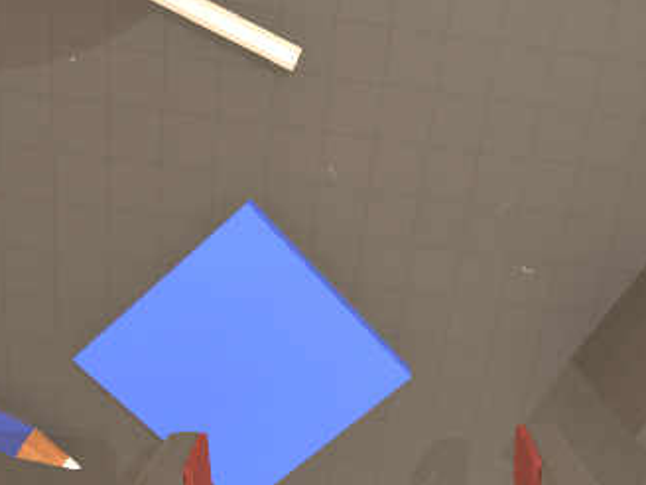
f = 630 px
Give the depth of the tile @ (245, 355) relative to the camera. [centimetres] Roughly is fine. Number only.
17
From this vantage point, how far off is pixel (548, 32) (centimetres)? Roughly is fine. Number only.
15
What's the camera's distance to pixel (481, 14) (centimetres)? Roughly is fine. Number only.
15
